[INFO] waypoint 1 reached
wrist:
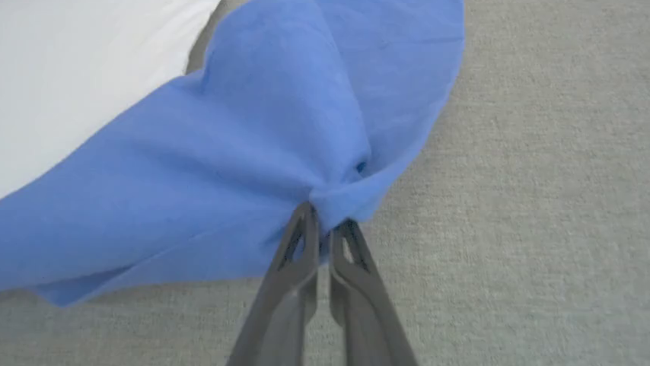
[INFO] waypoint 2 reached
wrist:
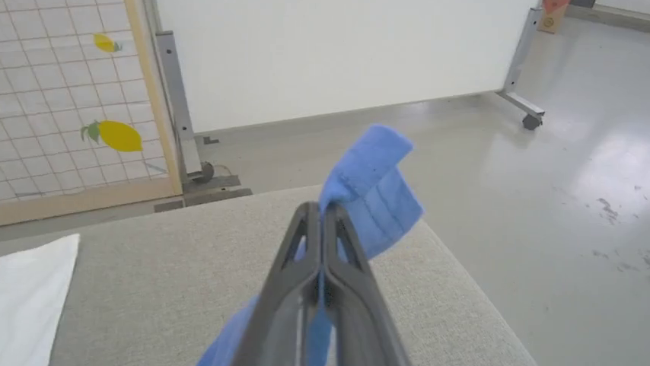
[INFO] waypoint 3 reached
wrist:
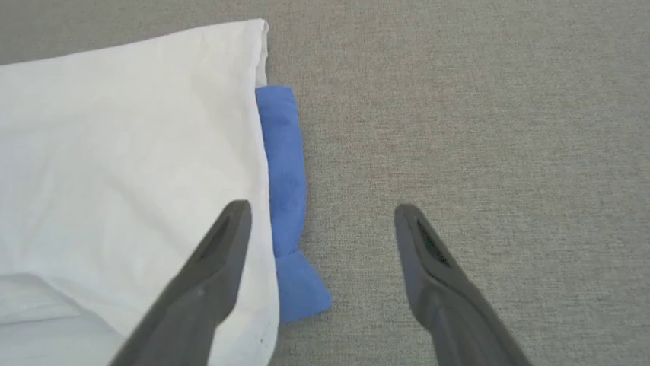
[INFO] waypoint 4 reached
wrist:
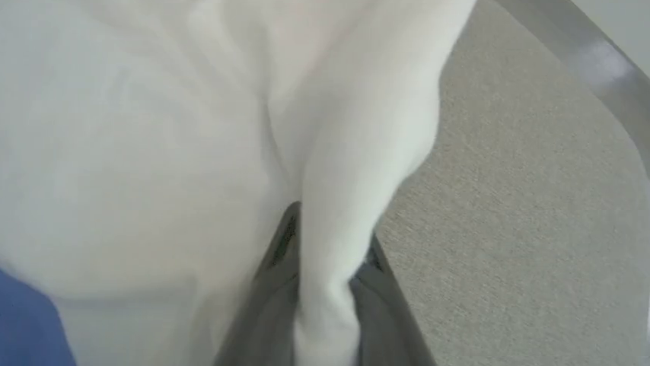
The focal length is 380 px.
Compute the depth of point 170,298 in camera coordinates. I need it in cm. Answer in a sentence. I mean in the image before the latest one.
Relative to the camera, point 170,298 sits at a depth of 7.4 cm.
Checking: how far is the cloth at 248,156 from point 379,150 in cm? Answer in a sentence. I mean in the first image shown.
The cloth at 248,156 and point 379,150 are 6.4 cm apart.
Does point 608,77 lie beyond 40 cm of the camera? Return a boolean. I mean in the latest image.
true
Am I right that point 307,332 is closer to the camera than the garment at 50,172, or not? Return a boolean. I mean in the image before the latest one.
true
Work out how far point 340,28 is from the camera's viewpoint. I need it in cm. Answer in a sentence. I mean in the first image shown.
Measured from the camera, point 340,28 is 23.9 cm away.
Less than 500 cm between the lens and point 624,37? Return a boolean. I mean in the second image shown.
true
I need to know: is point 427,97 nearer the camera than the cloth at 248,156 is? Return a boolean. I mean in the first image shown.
false
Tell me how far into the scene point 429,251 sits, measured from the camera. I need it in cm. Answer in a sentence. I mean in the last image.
The z-distance from the camera to point 429,251 is 18.8 cm.
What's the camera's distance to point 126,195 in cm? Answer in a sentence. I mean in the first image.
The camera is separated from point 126,195 by 16.8 cm.
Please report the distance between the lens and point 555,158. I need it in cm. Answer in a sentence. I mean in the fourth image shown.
From where the picture was taken, point 555,158 is about 25.8 cm away.
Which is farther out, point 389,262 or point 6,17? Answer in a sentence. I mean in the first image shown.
As for point 389,262 and point 6,17, the farther away is point 6,17.
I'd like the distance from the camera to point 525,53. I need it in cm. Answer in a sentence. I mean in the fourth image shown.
The distance between the lens and point 525,53 is 28.0 cm.
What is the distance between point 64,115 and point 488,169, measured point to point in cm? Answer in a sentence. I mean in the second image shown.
distance from point 64,115 to point 488,169 is roughly 111.1 cm
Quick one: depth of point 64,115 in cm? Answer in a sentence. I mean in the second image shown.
From the lens, point 64,115 is about 76.4 cm away.
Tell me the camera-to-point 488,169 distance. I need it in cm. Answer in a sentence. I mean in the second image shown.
Point 488,169 has a depth from the camera of 113.5 cm.
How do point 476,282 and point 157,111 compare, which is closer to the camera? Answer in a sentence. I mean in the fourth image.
Between point 476,282 and point 157,111, the one closer to the camera is point 157,111.
